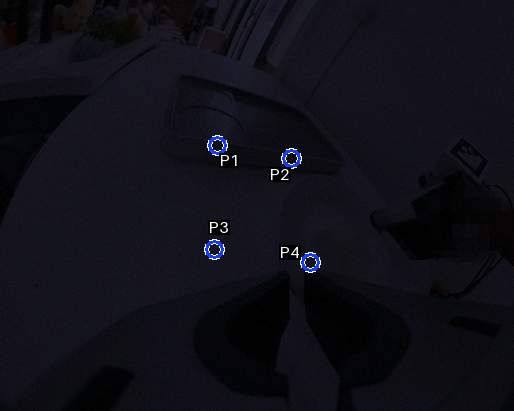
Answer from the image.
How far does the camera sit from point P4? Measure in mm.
137 millimetres
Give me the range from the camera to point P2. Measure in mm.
233 millimetres
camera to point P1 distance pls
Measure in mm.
183 millimetres
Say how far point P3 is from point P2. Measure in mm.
165 millimetres
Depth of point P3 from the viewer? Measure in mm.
143 millimetres
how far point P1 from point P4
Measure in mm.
156 millimetres
